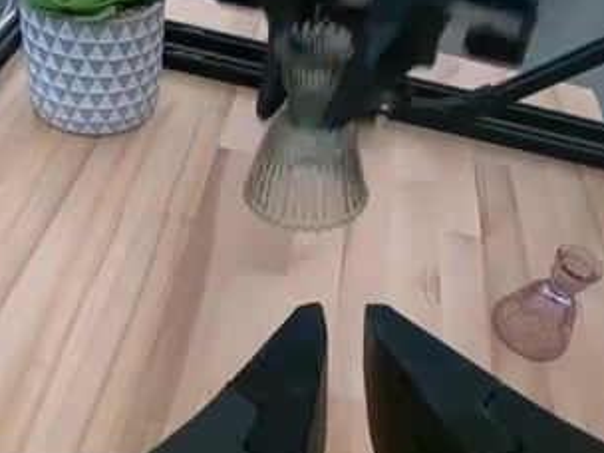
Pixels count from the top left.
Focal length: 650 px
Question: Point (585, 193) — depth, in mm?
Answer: about 737 mm

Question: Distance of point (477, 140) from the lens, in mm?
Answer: about 767 mm

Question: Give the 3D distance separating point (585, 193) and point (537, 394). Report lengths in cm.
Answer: about 30.3 cm

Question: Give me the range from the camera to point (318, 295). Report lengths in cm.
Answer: about 55.4 cm

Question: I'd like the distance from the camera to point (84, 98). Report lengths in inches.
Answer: about 23.6 in

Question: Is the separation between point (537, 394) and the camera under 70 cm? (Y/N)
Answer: Y

